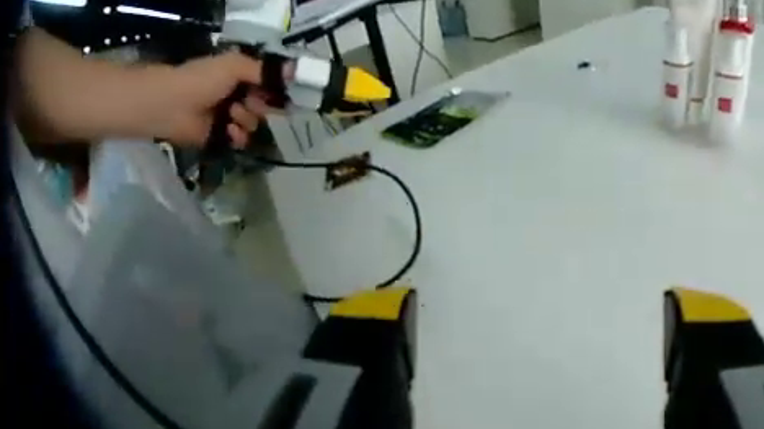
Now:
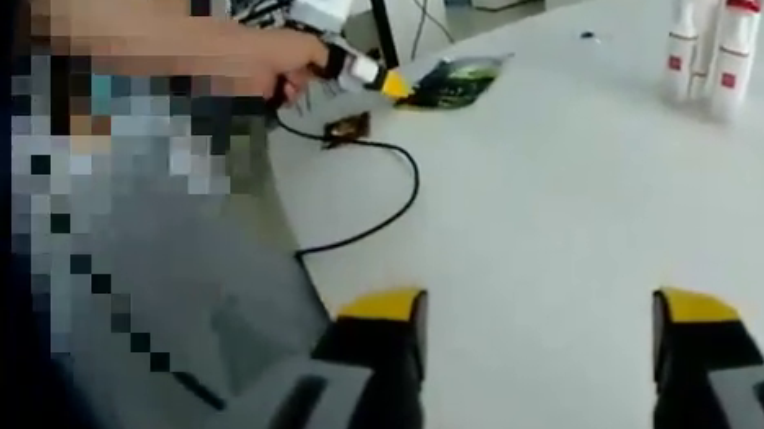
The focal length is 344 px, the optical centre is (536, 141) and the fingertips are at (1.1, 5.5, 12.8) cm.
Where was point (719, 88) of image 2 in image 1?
[716, 113]
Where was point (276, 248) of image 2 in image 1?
[282, 288]
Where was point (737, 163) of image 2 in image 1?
[736, 185]
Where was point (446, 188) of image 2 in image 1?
[445, 219]
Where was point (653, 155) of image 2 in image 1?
[653, 183]
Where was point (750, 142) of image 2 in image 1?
[748, 160]
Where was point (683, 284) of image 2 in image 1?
[692, 286]
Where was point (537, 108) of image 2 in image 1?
[536, 141]
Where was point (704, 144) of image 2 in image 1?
[702, 166]
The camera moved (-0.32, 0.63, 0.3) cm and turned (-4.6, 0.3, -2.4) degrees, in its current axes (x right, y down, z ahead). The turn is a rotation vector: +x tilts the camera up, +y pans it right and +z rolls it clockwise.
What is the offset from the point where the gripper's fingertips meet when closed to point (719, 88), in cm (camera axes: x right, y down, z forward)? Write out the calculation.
Match in image 1: (716, 113)
Lens distortion: too large to triangulate
Estimated depth ≈ 30.5 cm
Right of the camera ≈ 18.2 cm
Down from the camera ≈ -5.3 cm
From the fingertips = (right, down, depth) − fingertips = (18.2, -5.3, 30.5) − (1.1, 5.5, 12.8) = (17.1, -10.8, 17.7) cm
Between the fingers? no
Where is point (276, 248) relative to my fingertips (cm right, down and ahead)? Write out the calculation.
Match in image 1: (282, 288)
Lens distortion: too large to triangulate
Estimated depth ≈ 21.4 cm
Right of the camera ≈ -21.6 cm
Down from the camera ≈ 8.9 cm
From the fingertips = (right, down, depth) − fingertips = (-21.6, 8.9, 21.4) − (1.1, 5.5, 12.8) = (-22.7, 3.4, 8.6) cm
Between the fingers? no
